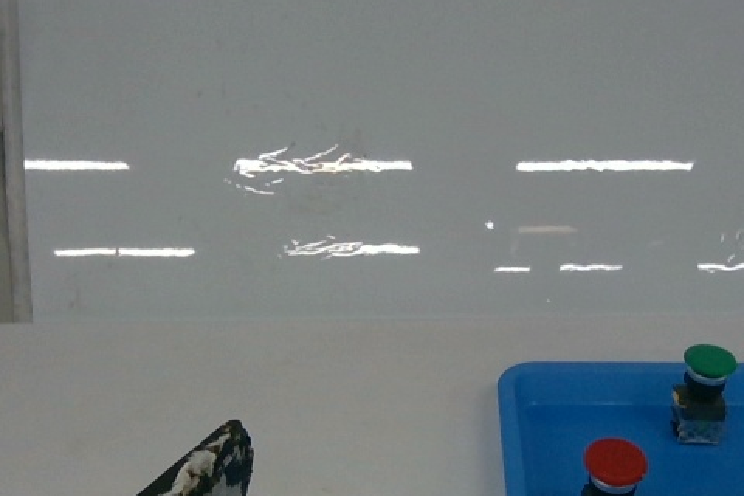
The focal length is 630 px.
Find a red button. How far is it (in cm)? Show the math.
Position in the image: (617, 462)
Opposite edges: (585, 461), (647, 461)
Size in the image = 647 - 585 = 62 px
Actual size ≈ 3.7 cm
Distance = focal length · actual size / size in the image = 630 · 3.7 / 62 = 37.6 cm
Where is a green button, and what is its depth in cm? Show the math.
Position in the image: (706, 360)
Opposite edges: (685, 351), (734, 370)
Size in the image = √((734 - 685)² + (370 - 351)²) = 53 px
Actual size ≈ 3.7 cm
Distance = focal length · actual size / size in the image = 630 · 3.7 / 53 = 44.0 cm
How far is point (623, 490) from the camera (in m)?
0.367
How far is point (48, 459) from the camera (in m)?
0.481
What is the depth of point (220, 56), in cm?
64.4
